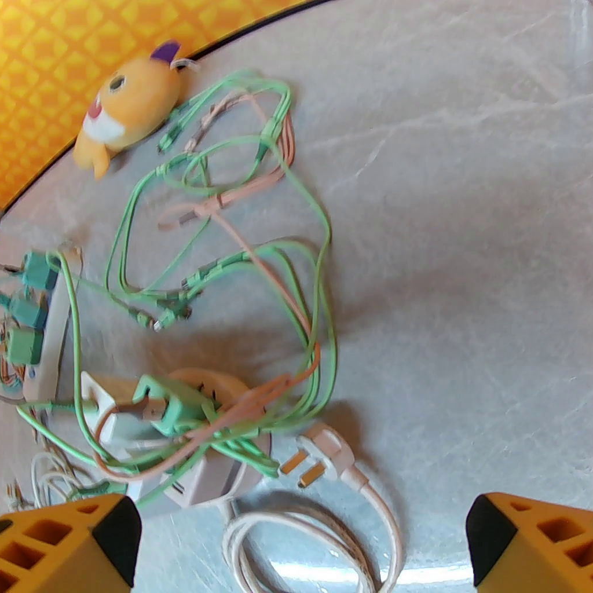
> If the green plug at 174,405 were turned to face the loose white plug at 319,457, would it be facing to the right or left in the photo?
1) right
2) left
1
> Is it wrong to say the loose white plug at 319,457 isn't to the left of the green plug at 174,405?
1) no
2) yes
1
